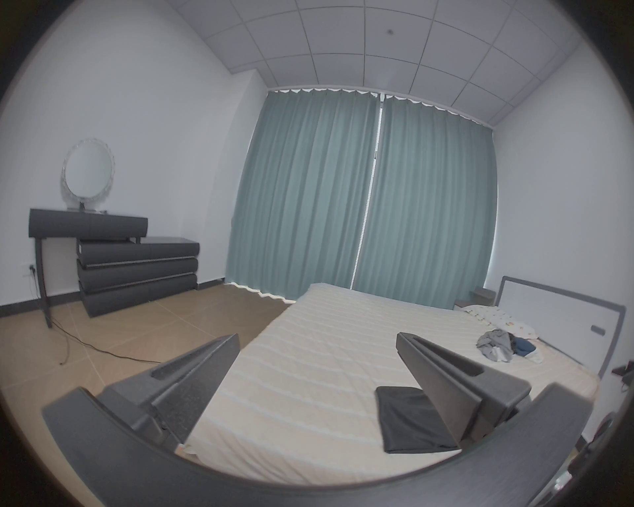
### Distance of the spot at (x=351, y=287) from the lens? Round it. Reply in plain English.
Estimated at 1.9 m.

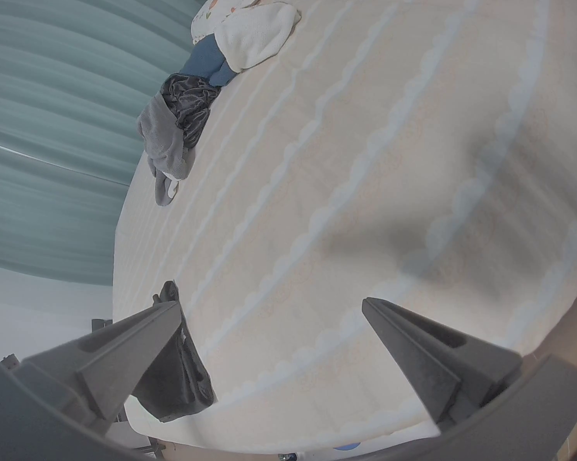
### Distance of the spot at (x=115, y=67) from the lens? Round it. Reply in plain English.
Estimated at 0.7 m.

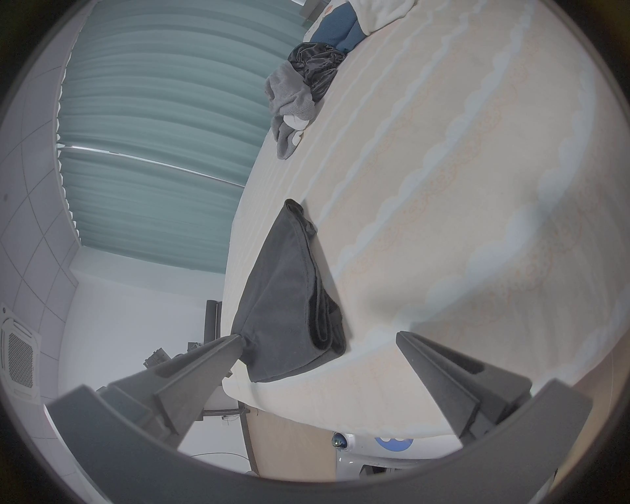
### Distance of the spot at (x=195, y=281) from the lens? Round it. Reply in plain English.
Estimated at 2.2 m.

